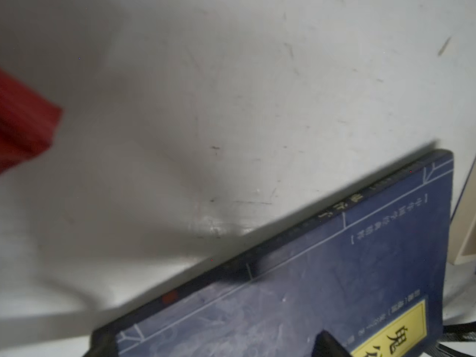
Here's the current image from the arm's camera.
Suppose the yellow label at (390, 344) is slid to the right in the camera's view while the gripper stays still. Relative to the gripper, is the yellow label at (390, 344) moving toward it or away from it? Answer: Away from it
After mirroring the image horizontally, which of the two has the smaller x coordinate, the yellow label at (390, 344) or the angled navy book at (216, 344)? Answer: The yellow label
